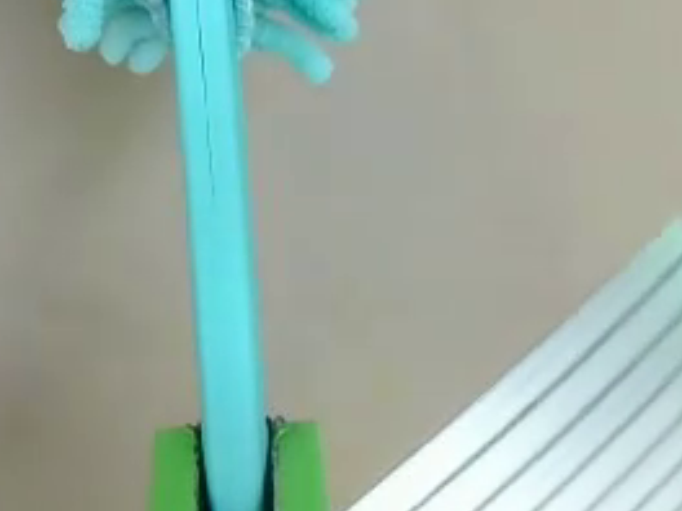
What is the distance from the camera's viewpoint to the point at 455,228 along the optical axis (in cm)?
38.0

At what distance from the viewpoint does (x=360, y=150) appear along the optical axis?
362 millimetres

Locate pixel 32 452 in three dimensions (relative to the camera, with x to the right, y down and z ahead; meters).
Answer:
(-0.110, 0.073, 0.324)

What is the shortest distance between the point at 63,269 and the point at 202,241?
0.203 metres

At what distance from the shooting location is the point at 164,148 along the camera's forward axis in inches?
13.17

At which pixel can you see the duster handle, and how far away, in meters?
(215, 249), 0.136 meters

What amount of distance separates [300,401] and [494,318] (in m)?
0.090

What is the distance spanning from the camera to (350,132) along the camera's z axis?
1.183ft

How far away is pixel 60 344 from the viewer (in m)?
0.325

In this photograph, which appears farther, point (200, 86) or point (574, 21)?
point (574, 21)

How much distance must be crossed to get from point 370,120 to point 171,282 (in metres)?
0.099

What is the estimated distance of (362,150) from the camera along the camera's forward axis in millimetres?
363

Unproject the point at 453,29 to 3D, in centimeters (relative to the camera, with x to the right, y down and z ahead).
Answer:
(4.7, -9.1, 37.4)

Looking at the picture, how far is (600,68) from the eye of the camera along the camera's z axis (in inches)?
15.82

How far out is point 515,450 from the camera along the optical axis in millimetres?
567

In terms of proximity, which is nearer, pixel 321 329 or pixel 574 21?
pixel 321 329

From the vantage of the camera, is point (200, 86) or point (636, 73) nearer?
point (200, 86)

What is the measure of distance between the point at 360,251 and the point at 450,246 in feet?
0.130
